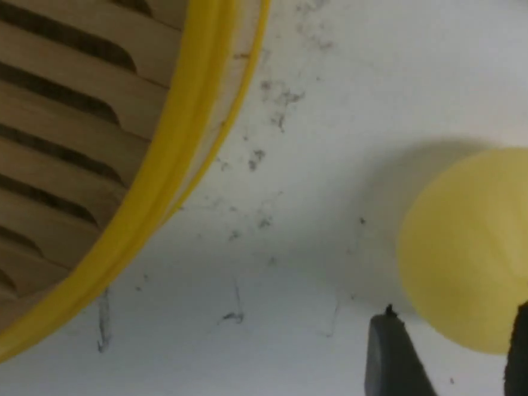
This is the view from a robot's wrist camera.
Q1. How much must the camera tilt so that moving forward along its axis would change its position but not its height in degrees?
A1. 75 deg

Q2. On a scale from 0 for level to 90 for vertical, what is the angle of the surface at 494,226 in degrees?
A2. 33 deg

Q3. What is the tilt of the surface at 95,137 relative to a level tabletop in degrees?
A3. 3 deg

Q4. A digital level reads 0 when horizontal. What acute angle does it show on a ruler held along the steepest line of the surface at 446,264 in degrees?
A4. 49 deg

